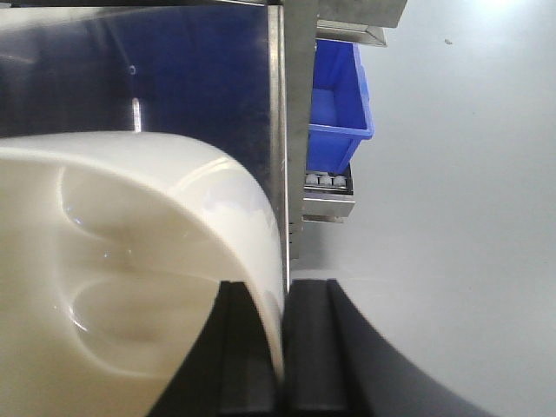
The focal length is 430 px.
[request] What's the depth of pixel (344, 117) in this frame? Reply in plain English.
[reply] It's about 121.4 cm away.
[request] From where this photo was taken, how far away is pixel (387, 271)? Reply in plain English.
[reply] Looks like 126.3 cm.
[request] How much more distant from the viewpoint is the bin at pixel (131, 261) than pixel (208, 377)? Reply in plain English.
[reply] Something like 9.9 cm.
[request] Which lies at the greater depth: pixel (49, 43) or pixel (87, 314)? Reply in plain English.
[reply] It would be pixel (49, 43).
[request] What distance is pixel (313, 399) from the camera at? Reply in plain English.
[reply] I'd estimate 7.5 cm.
